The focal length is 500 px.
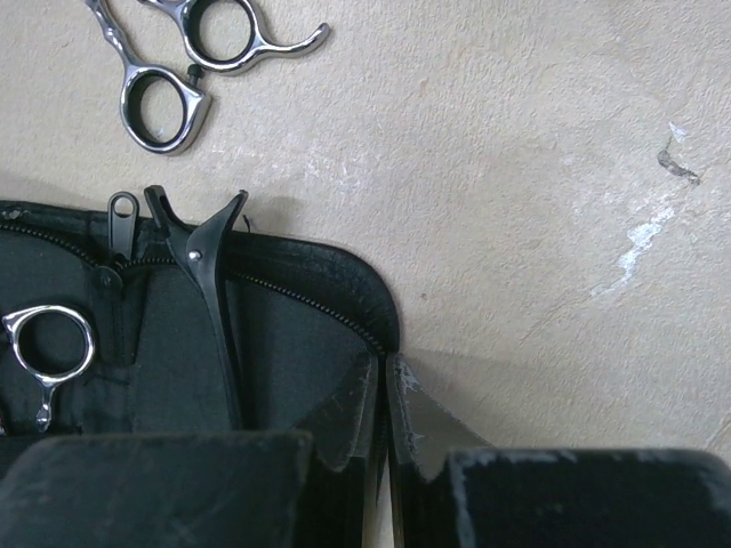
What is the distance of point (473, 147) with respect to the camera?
139 mm

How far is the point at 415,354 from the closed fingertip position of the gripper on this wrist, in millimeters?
11

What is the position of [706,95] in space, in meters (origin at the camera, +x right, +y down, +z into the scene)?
(0.087, -0.046, 0.122)

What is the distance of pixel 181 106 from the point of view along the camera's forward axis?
0.160m

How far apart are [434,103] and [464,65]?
1.3 centimetres

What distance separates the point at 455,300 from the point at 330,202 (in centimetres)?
4.8

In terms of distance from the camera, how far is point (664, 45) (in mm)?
123

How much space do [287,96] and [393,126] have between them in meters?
0.034

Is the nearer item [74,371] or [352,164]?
[352,164]

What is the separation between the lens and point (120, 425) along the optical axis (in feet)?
0.575

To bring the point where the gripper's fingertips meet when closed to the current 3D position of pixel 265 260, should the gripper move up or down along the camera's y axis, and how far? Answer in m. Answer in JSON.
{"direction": "up", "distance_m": 0.032}

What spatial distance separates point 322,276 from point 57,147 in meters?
0.106

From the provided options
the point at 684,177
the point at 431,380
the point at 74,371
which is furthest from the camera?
the point at 74,371

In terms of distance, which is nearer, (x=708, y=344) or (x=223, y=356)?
(x=708, y=344)

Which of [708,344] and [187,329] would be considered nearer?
[708,344]

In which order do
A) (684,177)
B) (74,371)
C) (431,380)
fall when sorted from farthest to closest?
1. (74,371)
2. (431,380)
3. (684,177)

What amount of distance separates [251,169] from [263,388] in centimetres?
6.9

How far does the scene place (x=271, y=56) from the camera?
150mm

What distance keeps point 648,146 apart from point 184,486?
0.448 feet

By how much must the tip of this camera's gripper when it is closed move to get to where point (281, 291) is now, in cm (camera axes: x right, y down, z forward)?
(-3.1, -2.3, 0.6)

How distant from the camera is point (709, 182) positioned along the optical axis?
4.88 inches

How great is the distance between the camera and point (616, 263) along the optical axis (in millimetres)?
133

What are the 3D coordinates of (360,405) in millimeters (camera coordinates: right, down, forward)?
(-1, 26, 96)

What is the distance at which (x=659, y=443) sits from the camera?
0.445 ft

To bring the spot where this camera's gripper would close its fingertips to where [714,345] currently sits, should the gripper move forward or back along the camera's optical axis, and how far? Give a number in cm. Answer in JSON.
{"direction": "back", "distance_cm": 1.9}

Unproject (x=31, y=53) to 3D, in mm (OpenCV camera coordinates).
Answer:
(-113, -75, 173)

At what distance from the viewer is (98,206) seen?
174mm
